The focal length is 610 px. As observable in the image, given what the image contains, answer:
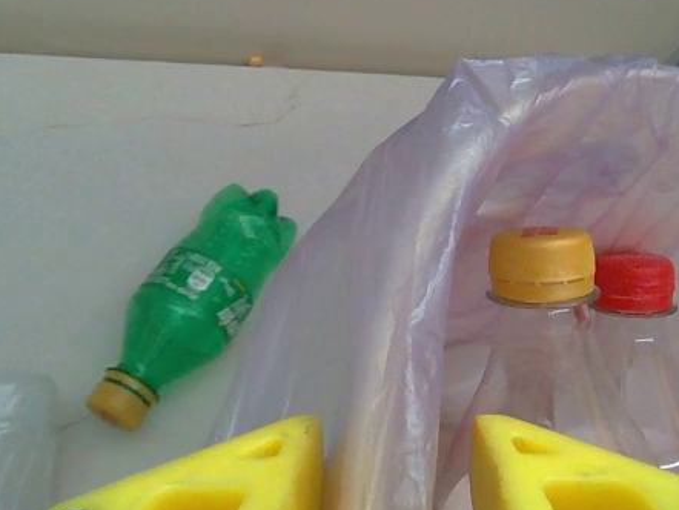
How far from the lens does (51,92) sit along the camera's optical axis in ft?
1.474

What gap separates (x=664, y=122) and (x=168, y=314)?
0.265m

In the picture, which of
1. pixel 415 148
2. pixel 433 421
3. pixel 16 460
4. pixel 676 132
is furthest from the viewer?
pixel 16 460

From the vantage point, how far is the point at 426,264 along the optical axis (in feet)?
0.313

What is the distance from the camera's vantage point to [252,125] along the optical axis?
1.624 feet

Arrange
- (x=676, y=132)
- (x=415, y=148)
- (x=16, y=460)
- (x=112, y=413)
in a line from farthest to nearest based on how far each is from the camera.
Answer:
(x=112, y=413) → (x=16, y=460) → (x=676, y=132) → (x=415, y=148)

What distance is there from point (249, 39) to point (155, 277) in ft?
0.872

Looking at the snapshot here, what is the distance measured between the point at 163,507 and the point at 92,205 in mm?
378

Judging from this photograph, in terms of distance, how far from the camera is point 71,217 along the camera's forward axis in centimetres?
40.7

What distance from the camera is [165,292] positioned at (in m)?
0.345

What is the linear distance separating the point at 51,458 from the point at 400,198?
0.272 meters

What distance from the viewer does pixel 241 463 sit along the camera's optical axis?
78 mm

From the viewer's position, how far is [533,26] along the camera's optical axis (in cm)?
60.0

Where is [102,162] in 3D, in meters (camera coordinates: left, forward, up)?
(0.166, 0.434, 0.066)

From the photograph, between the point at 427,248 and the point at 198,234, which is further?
the point at 198,234

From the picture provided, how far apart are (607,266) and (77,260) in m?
0.324

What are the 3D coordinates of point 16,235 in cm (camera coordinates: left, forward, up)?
(20.0, 39.0, 1.3)

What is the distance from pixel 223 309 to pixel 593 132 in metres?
0.241

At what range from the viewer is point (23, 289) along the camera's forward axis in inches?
14.77

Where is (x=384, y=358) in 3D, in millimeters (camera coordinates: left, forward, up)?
(-7, 89, -15)

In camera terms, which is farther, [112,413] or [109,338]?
[109,338]

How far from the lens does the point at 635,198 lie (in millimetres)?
192

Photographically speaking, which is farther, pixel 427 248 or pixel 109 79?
pixel 109 79
